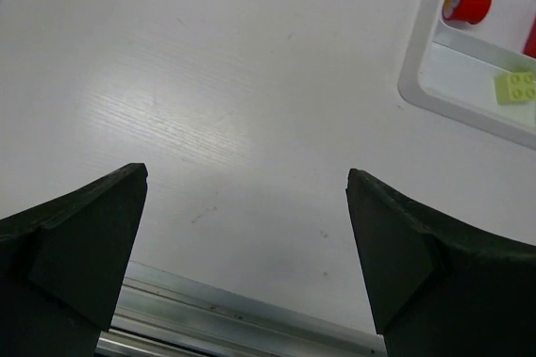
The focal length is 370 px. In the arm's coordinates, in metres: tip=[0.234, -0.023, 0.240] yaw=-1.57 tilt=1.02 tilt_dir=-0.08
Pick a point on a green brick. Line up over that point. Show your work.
Green brick: at (514, 88)
Going straight down, the gripper lands at: (223, 179)
Gap right in the picture ≈ 0.311 m
Gap up in the picture ≈ 0.101 m
Picture right, in the arm's axes = (cos(yaw), sin(yaw)) = (cos(-1.57), sin(-1.57)) = (0.001, -1.000)
Picture up, in the arm's axes = (-sin(yaw), cos(yaw)) = (1.000, 0.001)
Move = gap right × picture right + gap up × picture up = 0.311 × (0.001, -1.000) + 0.101 × (1.000, 0.001) = (0.101, -0.311) m
Goal = tip + move = (0.234, -0.023) + (0.101, -0.311) = (0.335, -0.334) m
Distance to move = √(0.101² + (-0.311)²) = 0.327 m
Lined up already (within 0.02 m)? 0.327 ≥ 0.02, so no
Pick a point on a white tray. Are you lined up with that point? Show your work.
White tray: at (451, 67)
Going straight down, the gripper lands at: (223, 179)
Gap right in the picture ≈ 0.251 m
Gap up in the picture ≈ 0.127 m
Picture right, in the arm's axes = (cos(yaw), sin(yaw)) = (cos(-1.57), sin(-1.57)) = (0.001, -1.000)
Picture up, in the arm's axes = (-sin(yaw), cos(yaw)) = (1.000, 0.001)
Move = gap right × picture right + gap up × picture up = 0.251 × (0.001, -1.000) + 0.127 × (1.000, 0.001) = (0.127, -0.251) m
Goal = tip + move = (0.234, -0.023) + (0.127, -0.251) = (0.361, -0.274) m
Distance to move = √(0.127² + (-0.251)²) = 0.281 m
Lined up (within 0.02 m)? 0.281 ≥ 0.02, so no
